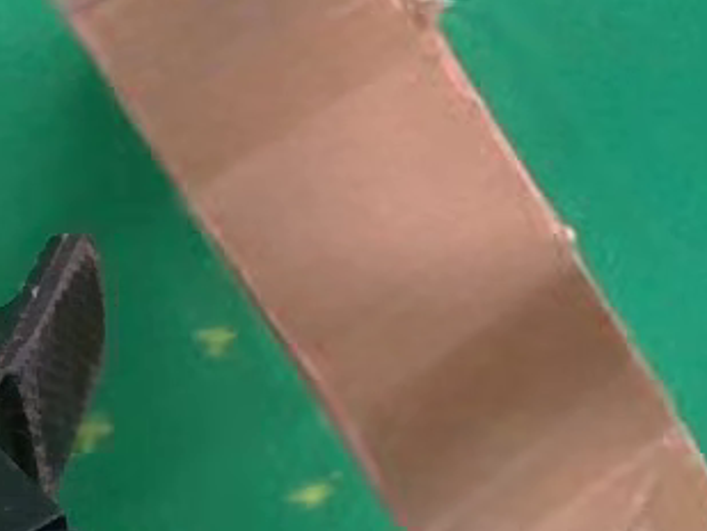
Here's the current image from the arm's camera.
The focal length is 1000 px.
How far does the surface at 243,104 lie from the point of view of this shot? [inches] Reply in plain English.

7.2 inches or so.

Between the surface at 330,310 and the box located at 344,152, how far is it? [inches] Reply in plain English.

1.2 inches

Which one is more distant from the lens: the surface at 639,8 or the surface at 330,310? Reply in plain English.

The surface at 639,8 is farther.

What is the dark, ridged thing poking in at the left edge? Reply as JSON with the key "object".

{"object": "gripper finger"}

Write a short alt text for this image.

A brown, cardboard-like object lies diagonally across a green surface with a dark gripper finger at the left edge.

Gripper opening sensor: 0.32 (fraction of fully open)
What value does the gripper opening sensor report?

The gripper opening sensor reports 0.32 of fully open.

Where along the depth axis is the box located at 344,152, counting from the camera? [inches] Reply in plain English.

Estimated at 7.3 inches.

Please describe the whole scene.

A wide brown piece with bands of light and shadow runs diagonally from the top left to the bottom right. Behind it is a green surface with a few small yellowish marks, and a dark textured finger reaches in from the left. The picture is a bit blurry.

